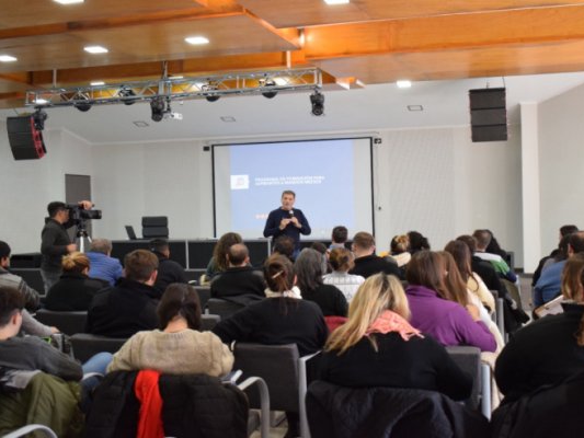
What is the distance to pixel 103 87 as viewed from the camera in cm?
912

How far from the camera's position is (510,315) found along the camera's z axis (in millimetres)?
5620

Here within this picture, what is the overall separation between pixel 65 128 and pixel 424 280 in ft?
37.1

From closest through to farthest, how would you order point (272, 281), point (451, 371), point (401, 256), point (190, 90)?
1. point (451, 371)
2. point (272, 281)
3. point (401, 256)
4. point (190, 90)

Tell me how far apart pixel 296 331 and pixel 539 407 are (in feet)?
5.78

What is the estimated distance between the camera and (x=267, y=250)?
11.1m

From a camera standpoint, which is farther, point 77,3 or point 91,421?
point 77,3

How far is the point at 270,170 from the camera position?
13563 millimetres

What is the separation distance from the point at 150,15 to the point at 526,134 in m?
7.56

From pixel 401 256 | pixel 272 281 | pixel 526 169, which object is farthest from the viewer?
pixel 526 169

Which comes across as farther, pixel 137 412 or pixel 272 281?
pixel 272 281

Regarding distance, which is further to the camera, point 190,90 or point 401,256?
point 190,90

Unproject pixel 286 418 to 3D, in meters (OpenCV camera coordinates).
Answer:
(-0.03, 1.18, 4.36)

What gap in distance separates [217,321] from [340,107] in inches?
327

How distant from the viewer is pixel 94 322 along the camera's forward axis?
12.5ft

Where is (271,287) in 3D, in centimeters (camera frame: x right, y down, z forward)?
(-10, 34, 365)

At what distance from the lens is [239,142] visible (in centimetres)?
1368

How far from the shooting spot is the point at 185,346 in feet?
9.17

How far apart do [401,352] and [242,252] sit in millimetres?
2552

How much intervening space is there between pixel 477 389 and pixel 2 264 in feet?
11.1

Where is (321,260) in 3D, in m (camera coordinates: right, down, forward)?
(0.17, 0.24, 4.36)

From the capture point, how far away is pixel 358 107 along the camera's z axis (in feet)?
39.3

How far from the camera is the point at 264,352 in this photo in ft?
10.9
